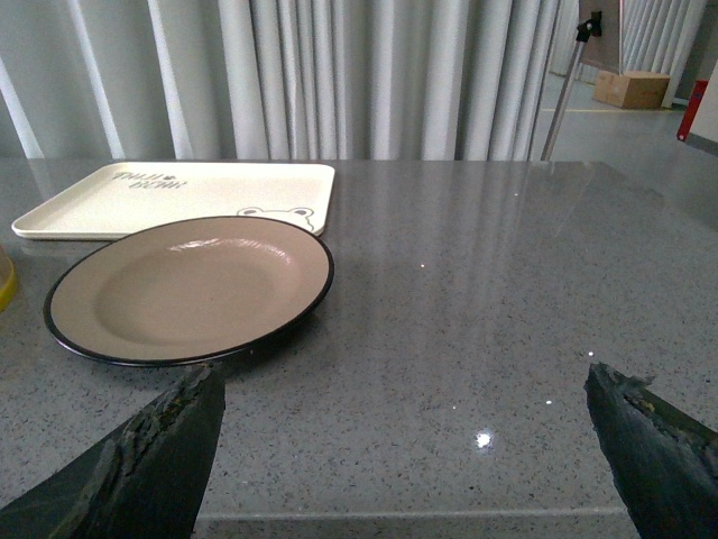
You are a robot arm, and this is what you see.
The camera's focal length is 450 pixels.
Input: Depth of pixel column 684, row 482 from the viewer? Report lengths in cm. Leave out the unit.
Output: 7.2
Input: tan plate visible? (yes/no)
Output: Yes
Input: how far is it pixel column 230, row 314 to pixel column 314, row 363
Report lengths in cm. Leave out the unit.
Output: 8.5
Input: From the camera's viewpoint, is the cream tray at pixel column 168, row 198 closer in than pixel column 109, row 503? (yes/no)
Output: No
